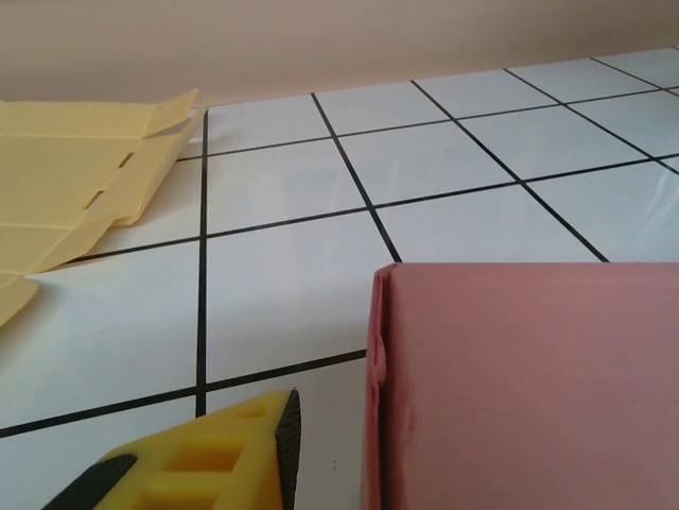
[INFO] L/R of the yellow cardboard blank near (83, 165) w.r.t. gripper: left
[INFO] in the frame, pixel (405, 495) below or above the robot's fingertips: below
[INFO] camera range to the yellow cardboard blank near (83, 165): 29.9 cm
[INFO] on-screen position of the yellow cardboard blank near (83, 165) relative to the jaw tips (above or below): above
